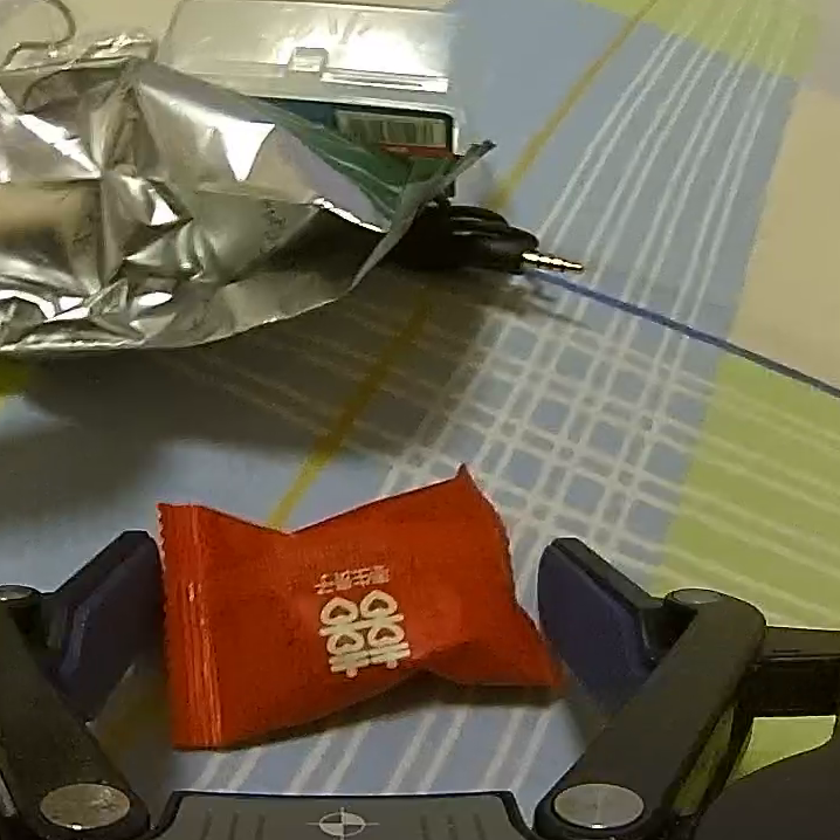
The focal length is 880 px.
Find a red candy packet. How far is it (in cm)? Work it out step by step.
Pixel: (287, 630)
Edges: (165, 629), (512, 587)
Span in pixels = √((512 - 165)² + (629 - 587)²) = 350 px
True span ≈ 6.1 cm
Depth = focal length · true span / span in pixels = 880 · 6.1 / 350 = 15.3 cm
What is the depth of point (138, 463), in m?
0.182
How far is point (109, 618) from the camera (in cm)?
11.4
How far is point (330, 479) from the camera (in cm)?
18.2
